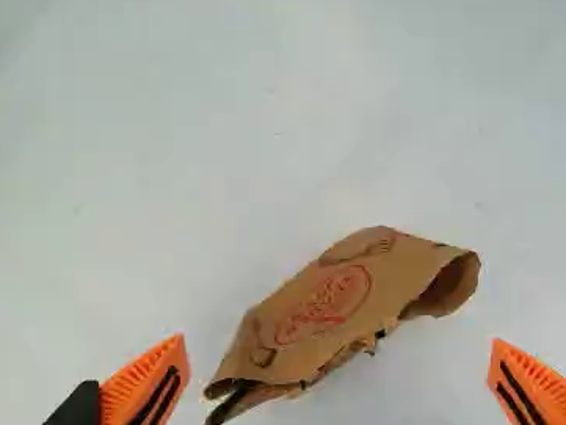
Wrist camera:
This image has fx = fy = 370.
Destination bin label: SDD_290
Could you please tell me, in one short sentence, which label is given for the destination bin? The destination bin label is SDD_290.
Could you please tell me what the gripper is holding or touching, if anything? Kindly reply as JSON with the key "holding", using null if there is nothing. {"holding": null}
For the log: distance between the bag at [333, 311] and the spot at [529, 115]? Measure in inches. I get 22.6 in.
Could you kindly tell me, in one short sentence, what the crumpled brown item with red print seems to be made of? It seems to be made of paper.
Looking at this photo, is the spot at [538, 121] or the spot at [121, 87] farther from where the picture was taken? The farther one is the spot at [121, 87].
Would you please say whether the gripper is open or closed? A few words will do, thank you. It is open.
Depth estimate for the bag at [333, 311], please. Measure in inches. Roughly 21.6 in from the viewpoint.
